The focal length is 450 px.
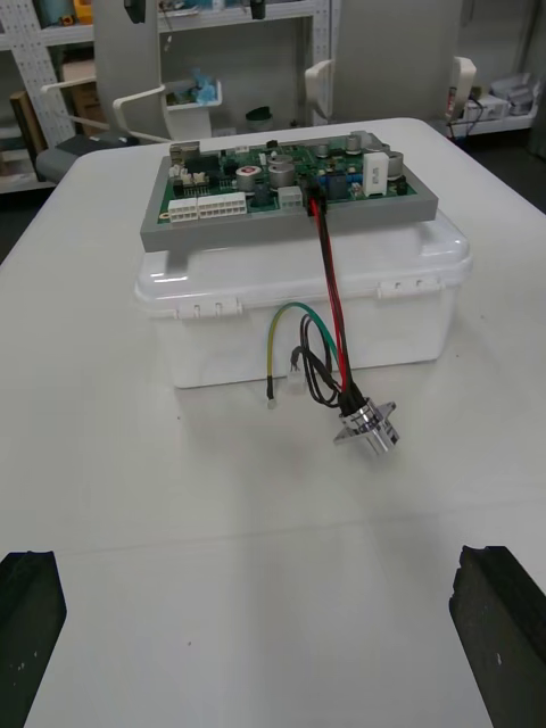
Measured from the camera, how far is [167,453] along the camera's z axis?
339 mm

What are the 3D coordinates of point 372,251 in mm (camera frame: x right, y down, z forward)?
(72, -77, 309)

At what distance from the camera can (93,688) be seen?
0.23 meters

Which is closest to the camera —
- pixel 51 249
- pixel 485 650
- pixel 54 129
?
pixel 485 650

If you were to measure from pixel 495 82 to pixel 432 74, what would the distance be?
1418mm

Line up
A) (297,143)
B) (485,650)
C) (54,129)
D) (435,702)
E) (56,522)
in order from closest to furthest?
(485,650) < (435,702) < (56,522) < (297,143) < (54,129)

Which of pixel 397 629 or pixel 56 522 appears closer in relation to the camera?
pixel 397 629

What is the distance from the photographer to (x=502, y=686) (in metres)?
0.08

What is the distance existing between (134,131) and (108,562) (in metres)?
1.69

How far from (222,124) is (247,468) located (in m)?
2.68

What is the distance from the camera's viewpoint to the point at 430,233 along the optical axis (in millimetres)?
324

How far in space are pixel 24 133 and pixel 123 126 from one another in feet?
3.95

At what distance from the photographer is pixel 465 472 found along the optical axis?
308 millimetres

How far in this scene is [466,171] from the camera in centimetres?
74.2

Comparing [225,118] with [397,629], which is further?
[225,118]

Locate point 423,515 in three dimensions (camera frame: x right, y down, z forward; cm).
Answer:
(10.0, 9.9, 28.6)

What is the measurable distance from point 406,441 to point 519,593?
9.93 inches

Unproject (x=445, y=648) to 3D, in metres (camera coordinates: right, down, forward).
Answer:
(0.092, 0.149, 0.230)

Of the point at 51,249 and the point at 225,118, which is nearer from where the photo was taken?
the point at 51,249

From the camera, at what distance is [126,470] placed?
0.33m

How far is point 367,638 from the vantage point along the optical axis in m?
0.24

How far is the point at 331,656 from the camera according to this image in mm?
231

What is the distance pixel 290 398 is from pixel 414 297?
12.7 centimetres
